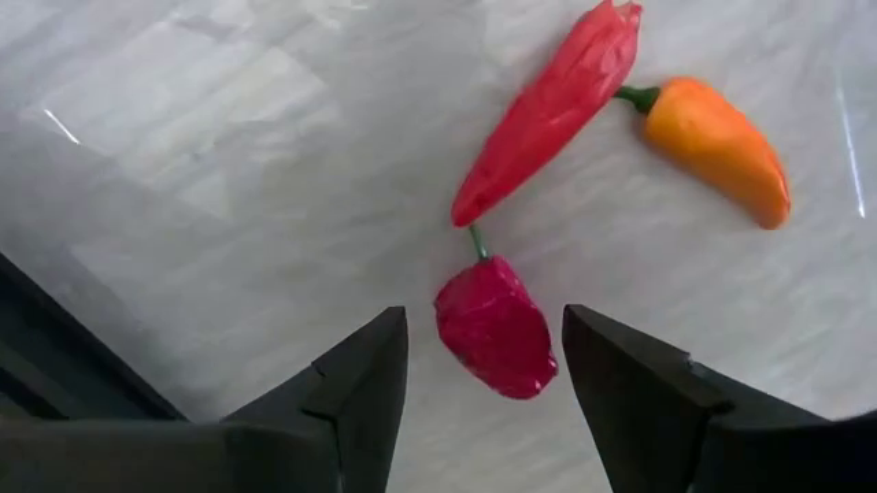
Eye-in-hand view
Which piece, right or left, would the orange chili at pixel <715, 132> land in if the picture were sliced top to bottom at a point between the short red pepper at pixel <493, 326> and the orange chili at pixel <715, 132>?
right
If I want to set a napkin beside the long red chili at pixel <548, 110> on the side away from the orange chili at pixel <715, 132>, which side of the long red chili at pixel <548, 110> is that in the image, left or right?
left
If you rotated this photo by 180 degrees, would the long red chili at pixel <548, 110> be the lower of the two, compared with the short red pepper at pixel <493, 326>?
yes
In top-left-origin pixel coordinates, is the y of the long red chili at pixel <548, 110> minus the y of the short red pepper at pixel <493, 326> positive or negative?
negative
